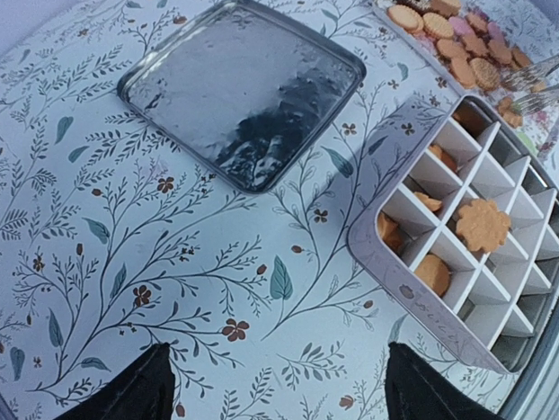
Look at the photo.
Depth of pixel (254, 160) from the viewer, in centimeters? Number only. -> 24.7
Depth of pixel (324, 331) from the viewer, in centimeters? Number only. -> 21.7
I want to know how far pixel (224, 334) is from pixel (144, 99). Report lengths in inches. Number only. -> 8.5
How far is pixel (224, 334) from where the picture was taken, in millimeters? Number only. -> 210
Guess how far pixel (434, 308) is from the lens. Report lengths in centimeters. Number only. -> 18.6
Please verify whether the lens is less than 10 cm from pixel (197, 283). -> No
